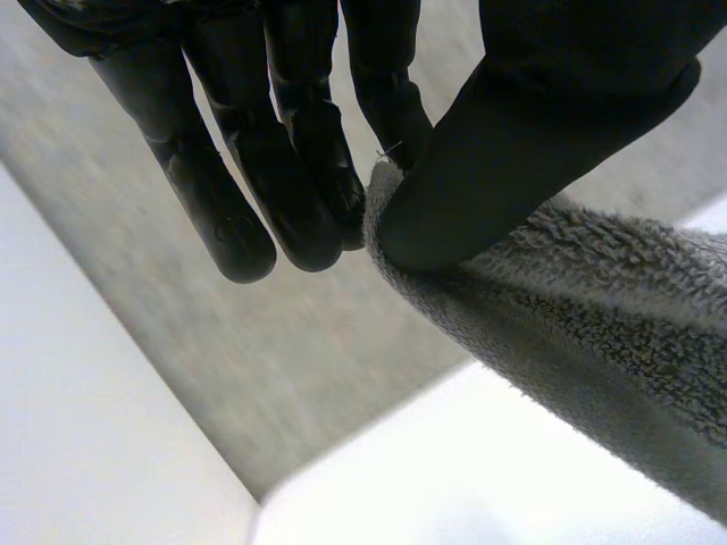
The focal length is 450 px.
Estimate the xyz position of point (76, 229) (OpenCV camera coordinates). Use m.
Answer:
(-0.417, -0.067, 0.641)

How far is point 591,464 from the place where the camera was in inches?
15.47

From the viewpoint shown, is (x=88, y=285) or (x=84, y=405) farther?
(x=88, y=285)

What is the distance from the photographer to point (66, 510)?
40.1 centimetres

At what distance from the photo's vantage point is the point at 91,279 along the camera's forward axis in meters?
0.65

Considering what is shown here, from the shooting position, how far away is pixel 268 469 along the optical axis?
71.4cm

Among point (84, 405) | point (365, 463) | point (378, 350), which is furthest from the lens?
point (378, 350)

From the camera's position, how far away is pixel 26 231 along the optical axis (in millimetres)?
586

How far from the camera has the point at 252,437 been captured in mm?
705

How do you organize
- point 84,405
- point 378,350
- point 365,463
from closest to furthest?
point 84,405 < point 365,463 < point 378,350

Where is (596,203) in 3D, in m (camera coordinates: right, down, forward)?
(0.369, -0.115, 0.705)

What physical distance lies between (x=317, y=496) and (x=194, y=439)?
0.649ft

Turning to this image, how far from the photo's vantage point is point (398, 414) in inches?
27.29

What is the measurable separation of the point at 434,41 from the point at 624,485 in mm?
601

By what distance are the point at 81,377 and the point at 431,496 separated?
0.42 m

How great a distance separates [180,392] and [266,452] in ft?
0.54

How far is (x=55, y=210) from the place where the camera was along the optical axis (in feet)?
2.08

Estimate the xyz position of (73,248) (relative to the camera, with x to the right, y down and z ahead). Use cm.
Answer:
(-42.3, -4.1, 64.3)

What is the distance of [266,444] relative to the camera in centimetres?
70.8

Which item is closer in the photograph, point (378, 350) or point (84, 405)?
point (84, 405)

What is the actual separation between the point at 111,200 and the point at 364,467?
20.57 inches

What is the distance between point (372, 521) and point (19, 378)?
39.9 cm

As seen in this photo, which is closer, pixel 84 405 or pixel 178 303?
pixel 84 405
